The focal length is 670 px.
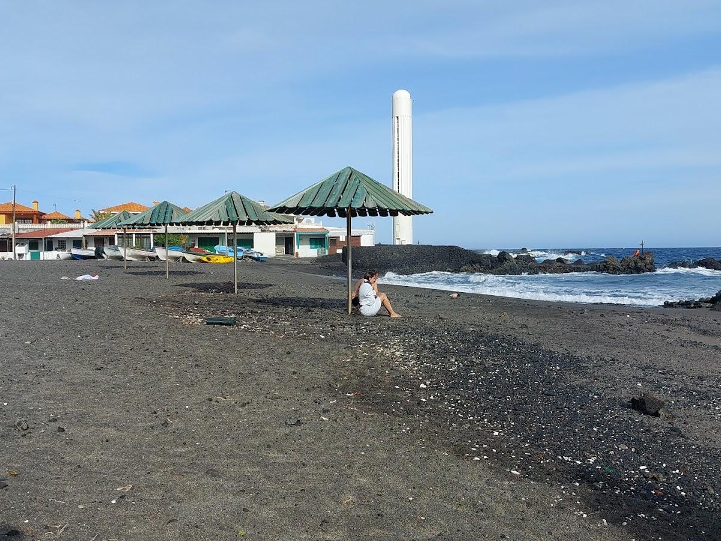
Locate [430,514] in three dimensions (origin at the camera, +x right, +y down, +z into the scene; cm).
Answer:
(41, 143, 390)

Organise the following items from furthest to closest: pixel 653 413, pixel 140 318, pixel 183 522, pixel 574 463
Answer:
pixel 140 318 > pixel 653 413 > pixel 574 463 > pixel 183 522

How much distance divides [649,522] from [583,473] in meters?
0.73

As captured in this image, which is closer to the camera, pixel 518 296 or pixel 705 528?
pixel 705 528

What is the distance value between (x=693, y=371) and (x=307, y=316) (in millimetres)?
6265

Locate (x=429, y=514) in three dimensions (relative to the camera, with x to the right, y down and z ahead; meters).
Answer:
(0.40, 1.43, 3.90)

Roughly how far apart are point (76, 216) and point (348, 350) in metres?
78.8

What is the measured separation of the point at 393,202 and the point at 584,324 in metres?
4.95

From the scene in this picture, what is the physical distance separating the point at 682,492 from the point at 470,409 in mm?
2133

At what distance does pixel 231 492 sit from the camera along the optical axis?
4.10 meters

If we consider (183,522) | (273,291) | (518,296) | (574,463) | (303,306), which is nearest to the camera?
(183,522)

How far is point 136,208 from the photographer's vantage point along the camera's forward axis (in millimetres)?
71086

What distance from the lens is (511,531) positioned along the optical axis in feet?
12.2

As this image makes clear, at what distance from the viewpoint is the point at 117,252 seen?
43.7 m

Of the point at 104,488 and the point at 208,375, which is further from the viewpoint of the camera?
the point at 208,375

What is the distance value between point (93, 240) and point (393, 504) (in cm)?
5806

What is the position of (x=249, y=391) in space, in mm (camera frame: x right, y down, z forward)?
(-1052, 1142, 6423)

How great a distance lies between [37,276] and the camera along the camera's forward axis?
23228 millimetres

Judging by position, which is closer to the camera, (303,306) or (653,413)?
(653,413)

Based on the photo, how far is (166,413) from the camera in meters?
5.60

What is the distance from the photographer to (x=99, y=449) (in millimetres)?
4725

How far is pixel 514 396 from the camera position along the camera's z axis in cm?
655

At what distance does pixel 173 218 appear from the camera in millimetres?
19464
